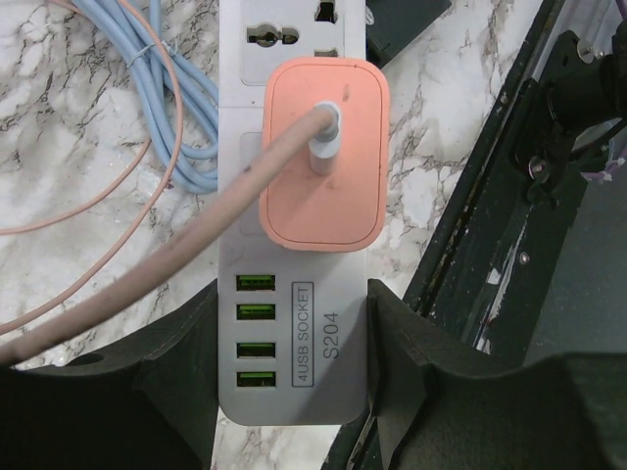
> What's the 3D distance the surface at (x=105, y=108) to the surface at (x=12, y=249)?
Around 10.6 cm.
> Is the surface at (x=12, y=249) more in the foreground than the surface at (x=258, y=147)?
no
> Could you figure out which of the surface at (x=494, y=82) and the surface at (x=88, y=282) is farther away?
The surface at (x=494, y=82) is further.
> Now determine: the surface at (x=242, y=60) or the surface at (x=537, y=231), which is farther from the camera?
The surface at (x=537, y=231) is farther.
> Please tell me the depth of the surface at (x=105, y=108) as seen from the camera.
25.4 cm from the camera.
